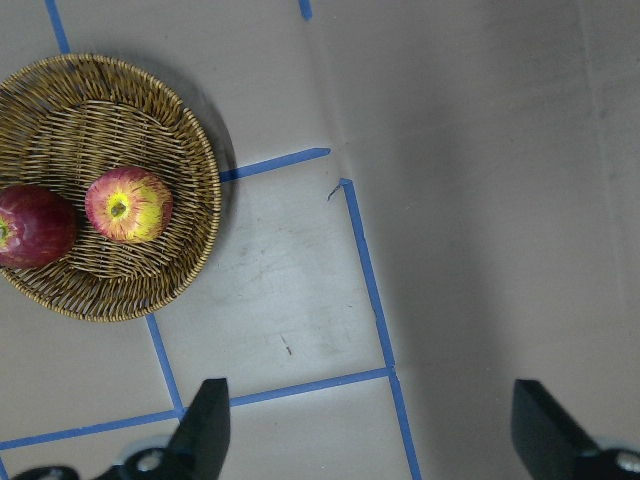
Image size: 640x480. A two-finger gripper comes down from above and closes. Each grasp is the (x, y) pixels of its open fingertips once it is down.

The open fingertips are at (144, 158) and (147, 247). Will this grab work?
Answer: Yes

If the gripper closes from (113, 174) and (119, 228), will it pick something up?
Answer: No

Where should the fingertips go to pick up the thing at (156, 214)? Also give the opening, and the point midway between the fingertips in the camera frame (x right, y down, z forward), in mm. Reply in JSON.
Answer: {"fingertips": [[117, 156], [150, 249]], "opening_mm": 90, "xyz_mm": [-180, -34, 432]}

